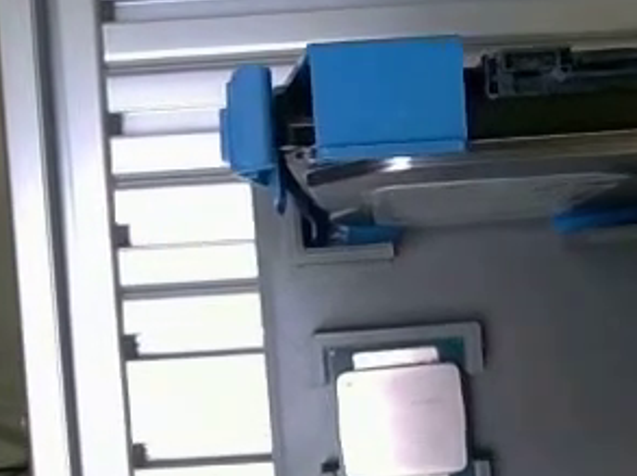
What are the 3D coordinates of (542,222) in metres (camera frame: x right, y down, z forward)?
(0.078, -0.005, 0.296)

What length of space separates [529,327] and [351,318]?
0.205ft

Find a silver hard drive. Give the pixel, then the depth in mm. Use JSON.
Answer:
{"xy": [551, 153], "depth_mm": 153}

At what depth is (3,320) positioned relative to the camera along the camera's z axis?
45.51 inches

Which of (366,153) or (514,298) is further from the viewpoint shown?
(514,298)

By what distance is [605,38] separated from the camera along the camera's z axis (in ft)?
0.993

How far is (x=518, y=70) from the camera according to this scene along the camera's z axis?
150 millimetres

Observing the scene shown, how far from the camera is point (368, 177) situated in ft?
0.526

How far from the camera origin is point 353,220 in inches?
10.11

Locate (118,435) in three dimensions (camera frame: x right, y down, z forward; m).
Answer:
(-0.072, 0.072, 0.312)

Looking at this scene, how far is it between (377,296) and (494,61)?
15.7 cm

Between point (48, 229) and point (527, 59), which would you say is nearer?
point (527, 59)

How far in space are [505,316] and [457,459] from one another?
2.08 inches

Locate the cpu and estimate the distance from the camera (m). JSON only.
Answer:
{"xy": [403, 420], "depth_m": 0.282}

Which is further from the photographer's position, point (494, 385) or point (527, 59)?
point (494, 385)

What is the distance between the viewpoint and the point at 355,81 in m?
0.147

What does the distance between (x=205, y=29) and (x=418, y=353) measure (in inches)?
5.42

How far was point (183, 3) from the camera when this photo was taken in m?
0.316

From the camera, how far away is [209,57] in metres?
0.315
